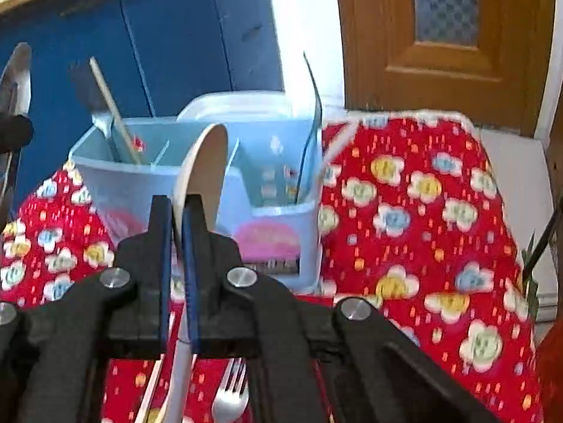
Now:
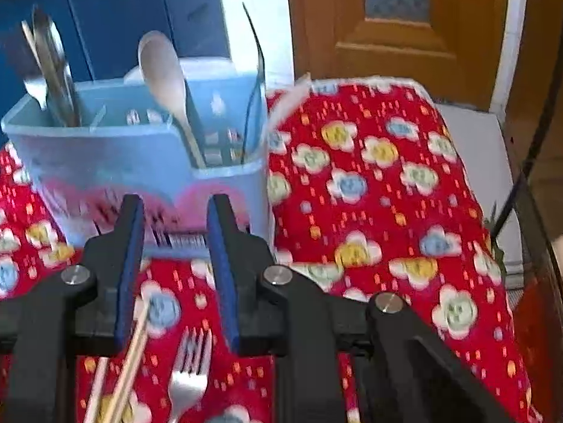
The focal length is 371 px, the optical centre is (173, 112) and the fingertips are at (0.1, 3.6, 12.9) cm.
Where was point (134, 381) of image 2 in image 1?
[182, 398]
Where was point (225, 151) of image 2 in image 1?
[280, 187]
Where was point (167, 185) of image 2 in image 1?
[227, 221]
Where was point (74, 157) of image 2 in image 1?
[137, 191]
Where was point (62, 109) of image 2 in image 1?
[126, 144]
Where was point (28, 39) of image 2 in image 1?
[96, 75]
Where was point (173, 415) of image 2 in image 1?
out of view
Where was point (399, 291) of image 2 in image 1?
[430, 324]
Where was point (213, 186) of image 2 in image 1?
[268, 223]
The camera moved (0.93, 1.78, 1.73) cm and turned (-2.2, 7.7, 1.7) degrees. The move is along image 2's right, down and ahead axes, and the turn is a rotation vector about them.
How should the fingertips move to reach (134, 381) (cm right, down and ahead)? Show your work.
In image 1: (182, 398)
Lens distortion: too large to triangulate
Depth by eye ≈ 20.1 cm
Right of the camera ≈ -2.6 cm
Down from the camera ≈ 18.2 cm
From the fingertips = (right, down, depth) - fingertips = (-2.6, 18.2, 20.1) - (0.1, 3.6, 12.9) = (-2.7, 14.6, 7.2) cm
Would closing now pinch that exact spot? no
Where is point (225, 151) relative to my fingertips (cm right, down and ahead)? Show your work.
In image 1: (280, 187)
Lens distortion: too large to triangulate
Depth by eye ≈ 28.6 cm
Right of the camera = (x - centre x) * depth / focal length = (225 - 173) * 28.6 / 371 = 4.0 cm
Down from the camera = (y - centre y) * depth / focal length = (151 - 112) * 28.6 / 371 = 3.0 cm
From the fingertips = (right, down, depth) - fingertips = (4.0, 3.0, 28.6) - (0.1, 3.6, 12.9) = (3.9, -0.6, 15.7) cm
Would closing now pinch that exact spot? no
